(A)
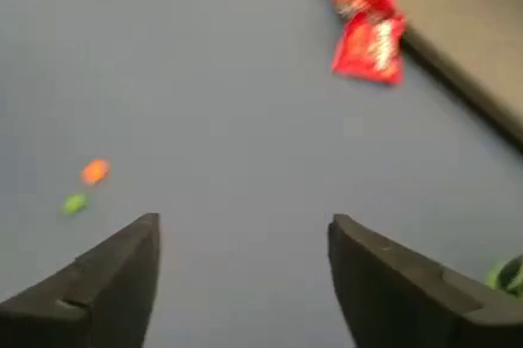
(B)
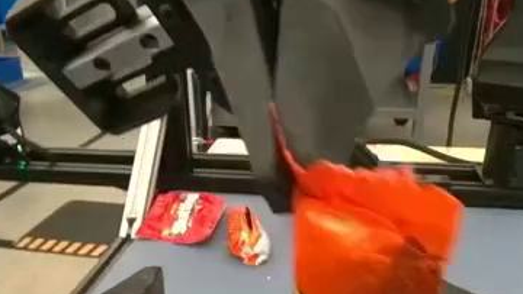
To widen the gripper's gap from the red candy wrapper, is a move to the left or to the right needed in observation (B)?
Right.

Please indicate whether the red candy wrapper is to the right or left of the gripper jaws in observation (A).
Right.

